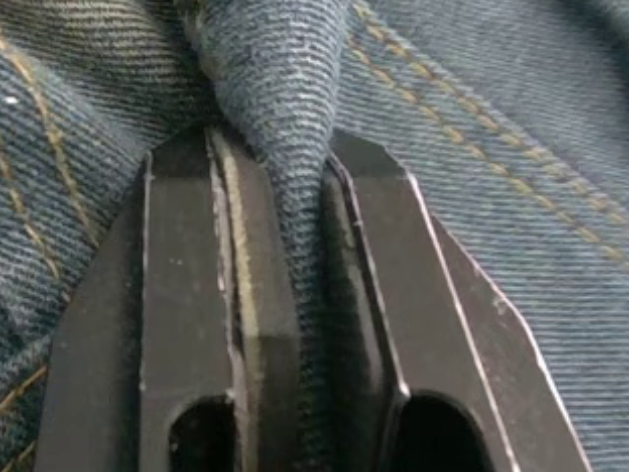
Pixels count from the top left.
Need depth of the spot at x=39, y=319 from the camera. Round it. 8 cm.
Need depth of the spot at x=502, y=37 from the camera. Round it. 13 cm.
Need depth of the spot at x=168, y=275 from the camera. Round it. 6 cm.
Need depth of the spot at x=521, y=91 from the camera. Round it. 12 cm.
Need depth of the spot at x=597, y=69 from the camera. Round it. 13 cm.
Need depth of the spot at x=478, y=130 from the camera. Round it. 12 cm.
